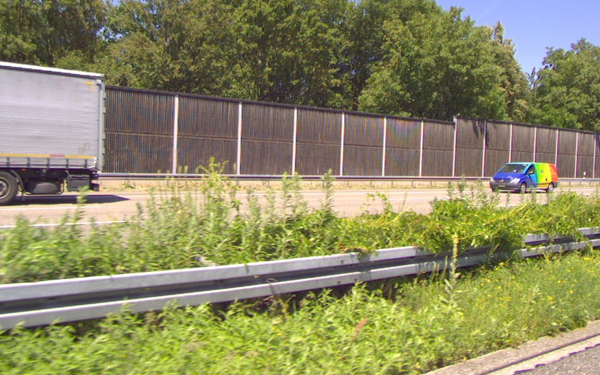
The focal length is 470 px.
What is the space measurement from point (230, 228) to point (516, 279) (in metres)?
3.32

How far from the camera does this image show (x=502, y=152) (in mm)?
44366

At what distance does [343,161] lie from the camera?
32529 millimetres

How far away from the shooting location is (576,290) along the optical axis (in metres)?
5.60

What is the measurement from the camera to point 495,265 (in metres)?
6.10

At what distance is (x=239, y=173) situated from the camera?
25.1 meters

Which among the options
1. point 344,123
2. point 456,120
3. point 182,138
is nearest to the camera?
point 182,138

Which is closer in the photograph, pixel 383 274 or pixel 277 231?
pixel 277 231

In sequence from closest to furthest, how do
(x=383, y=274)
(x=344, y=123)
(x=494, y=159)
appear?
(x=383, y=274) → (x=344, y=123) → (x=494, y=159)

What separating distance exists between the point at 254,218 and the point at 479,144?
40.4 m

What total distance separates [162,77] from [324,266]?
74.1ft

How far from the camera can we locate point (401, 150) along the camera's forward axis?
36057mm

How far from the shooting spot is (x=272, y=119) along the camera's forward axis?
28734 mm

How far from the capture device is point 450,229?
5450 mm

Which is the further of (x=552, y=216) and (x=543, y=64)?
(x=543, y=64)

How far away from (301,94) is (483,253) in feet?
91.1

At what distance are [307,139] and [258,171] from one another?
4205 mm

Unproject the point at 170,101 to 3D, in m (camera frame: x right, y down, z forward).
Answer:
(-6.92, -4.42, 24.54)

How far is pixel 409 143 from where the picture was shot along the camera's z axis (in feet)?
120

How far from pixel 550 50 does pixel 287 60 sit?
37.7 meters

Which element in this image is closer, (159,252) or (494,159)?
(159,252)

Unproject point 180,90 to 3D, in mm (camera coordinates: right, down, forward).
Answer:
(-6411, -4980, 24671)

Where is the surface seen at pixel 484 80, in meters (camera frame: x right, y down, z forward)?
(15.06, -8.56, 40.81)
